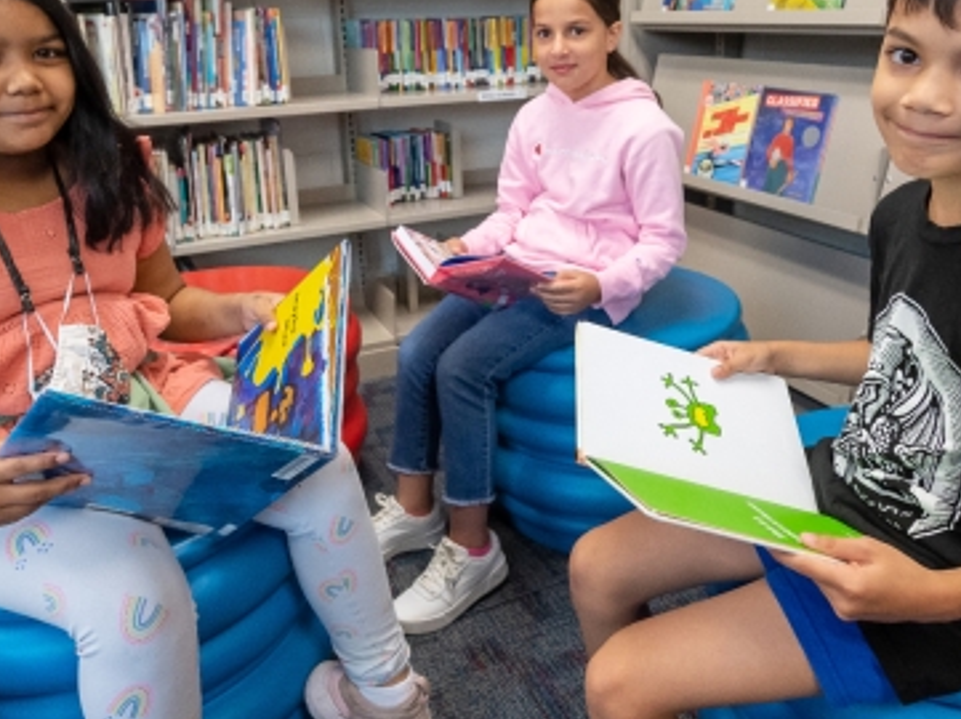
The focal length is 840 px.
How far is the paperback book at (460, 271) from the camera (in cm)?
159.3
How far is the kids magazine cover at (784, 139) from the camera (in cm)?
225.0
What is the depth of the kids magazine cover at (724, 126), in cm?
246.5
